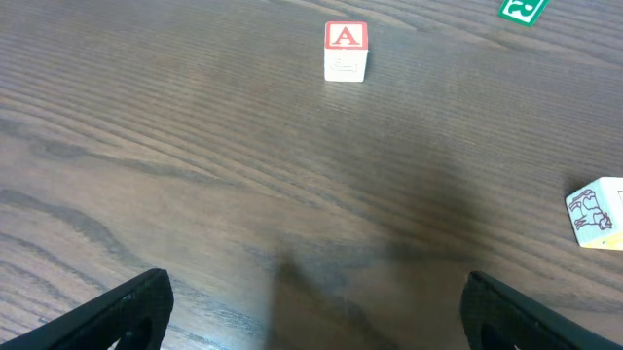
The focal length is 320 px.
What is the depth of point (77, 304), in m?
0.172
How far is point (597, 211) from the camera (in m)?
0.167
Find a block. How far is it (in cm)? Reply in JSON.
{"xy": [345, 33], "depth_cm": 22.2}
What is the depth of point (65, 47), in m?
0.268
